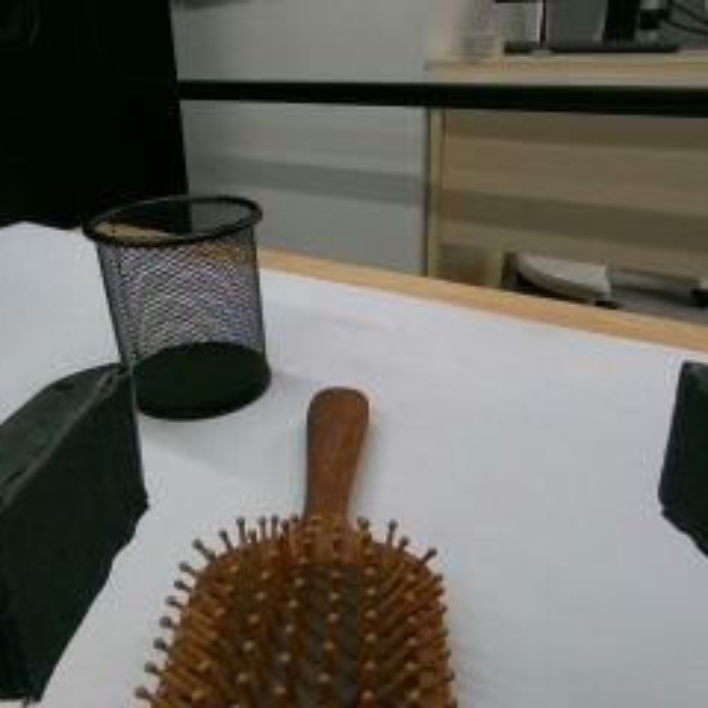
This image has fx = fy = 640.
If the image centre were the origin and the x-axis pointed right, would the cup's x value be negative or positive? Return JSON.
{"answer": "negative"}
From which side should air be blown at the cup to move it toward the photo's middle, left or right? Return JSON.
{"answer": "left"}
